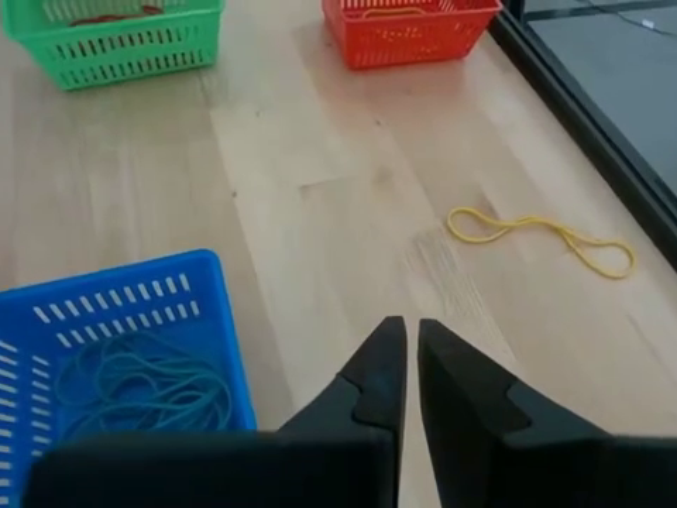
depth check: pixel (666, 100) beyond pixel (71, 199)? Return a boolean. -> true
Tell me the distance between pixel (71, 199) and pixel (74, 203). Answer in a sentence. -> The real-world distance between pixel (71, 199) and pixel (74, 203) is approximately 5 mm.
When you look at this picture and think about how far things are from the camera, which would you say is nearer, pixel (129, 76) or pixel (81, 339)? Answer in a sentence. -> From the camera's viewpoint, the closer of pixel (129, 76) and pixel (81, 339) is pixel (81, 339).
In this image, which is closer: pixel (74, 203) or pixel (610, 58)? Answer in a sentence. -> Between pixel (74, 203) and pixel (610, 58), the one that comes first in depth is pixel (74, 203).
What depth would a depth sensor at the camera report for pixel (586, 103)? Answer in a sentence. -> From the viewpoint of this photo, pixel (586, 103) is 400 mm away.
